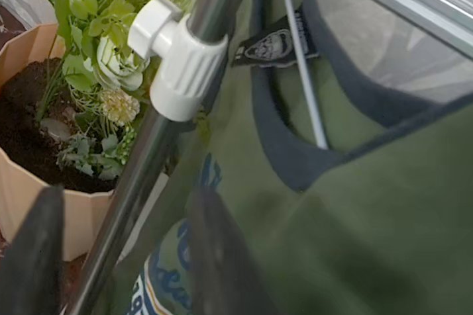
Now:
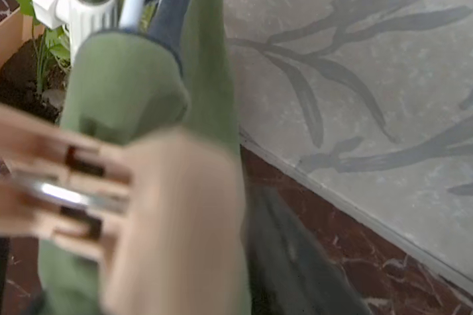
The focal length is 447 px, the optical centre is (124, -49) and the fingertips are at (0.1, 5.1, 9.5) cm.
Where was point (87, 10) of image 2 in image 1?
[200, 50]
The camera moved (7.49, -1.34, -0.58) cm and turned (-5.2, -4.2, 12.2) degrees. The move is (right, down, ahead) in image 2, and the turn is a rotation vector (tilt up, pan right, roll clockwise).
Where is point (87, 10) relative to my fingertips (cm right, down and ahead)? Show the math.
In image 1: (200, 50)
Lens distortion: small
With the camera's turn undone = (200, 50) rotated by (5.2, 4.2, -12.2) degrees = (248, -12)
Shift in x = 248 - 87 = 161 px
Pixels from centre = 248 - 124 = 124 px
Depth = (focal length · move right - pixels from centre · move ahead) / shift = (447 · 7.49 - 124 · (-0.58)) / 161 = (3348.03 - (-71.92)) / 161 = 3419.95 / 161 = 21.2 cm
Right of the camera ≈ -1.8 cm
Down from the camera ≈ 2.6 cm
From the fingertips = (right, down, depth) - fingertips = (-1.8, 2.6, 21.2) - (0.1, 5.1, 9.5) = (-1.9, -2.5, 11.7) cm
Between the fingers? no
